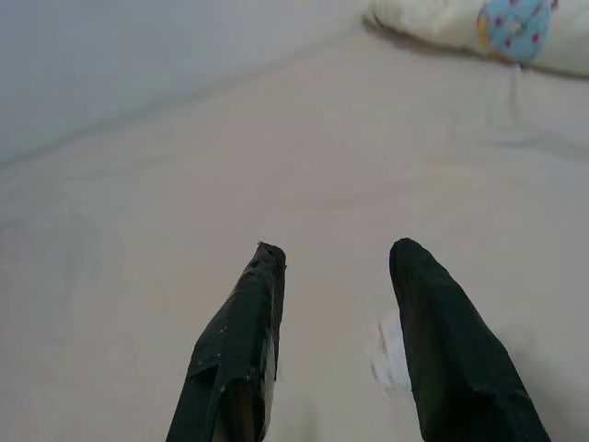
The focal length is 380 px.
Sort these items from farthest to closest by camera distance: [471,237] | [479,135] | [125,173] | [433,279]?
[125,173] > [479,135] > [471,237] > [433,279]

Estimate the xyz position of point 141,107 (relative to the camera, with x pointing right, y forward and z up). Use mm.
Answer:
(-364, 854, 263)

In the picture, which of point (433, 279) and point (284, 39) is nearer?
point (433, 279)

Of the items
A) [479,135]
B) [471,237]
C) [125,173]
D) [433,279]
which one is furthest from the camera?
[125,173]

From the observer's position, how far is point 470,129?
0.60m

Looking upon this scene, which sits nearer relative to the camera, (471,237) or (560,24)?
(471,237)

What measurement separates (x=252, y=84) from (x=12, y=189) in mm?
560

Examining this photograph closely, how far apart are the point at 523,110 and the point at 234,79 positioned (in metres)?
0.60

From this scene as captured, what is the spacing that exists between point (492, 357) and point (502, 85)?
0.73m

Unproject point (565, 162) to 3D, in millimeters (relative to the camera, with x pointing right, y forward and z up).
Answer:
(370, 518, 83)

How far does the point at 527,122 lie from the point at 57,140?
37.23 inches

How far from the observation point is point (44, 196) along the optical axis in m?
0.76

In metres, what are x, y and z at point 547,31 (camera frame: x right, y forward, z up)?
(0.413, 0.622, 0.318)

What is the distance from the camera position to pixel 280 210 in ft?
1.85

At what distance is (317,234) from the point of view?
1.703 feet

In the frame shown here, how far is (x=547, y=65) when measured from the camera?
0.65 meters

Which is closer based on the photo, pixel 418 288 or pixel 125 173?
pixel 418 288

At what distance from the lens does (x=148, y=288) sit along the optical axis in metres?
0.51

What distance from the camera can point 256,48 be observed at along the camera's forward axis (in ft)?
2.83

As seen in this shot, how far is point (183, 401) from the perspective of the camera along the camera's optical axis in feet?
0.20

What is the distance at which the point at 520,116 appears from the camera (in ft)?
1.95

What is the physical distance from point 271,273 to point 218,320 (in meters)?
0.02

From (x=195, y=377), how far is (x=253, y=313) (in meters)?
0.01
